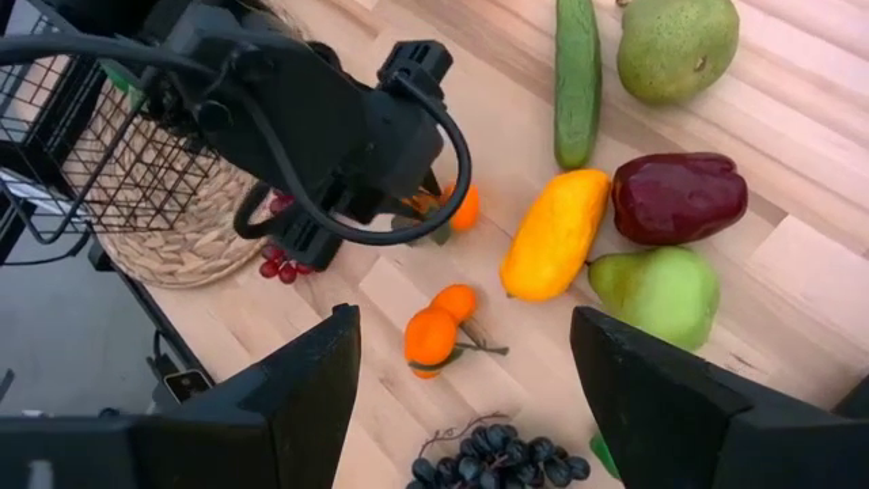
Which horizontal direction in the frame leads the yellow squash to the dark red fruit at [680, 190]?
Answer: Right
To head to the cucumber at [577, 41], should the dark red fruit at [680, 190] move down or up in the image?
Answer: Up
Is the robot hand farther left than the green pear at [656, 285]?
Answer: Yes
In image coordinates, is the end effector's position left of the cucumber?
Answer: Yes
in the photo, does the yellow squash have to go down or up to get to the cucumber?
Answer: Up
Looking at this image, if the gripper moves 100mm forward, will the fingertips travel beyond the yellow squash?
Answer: No
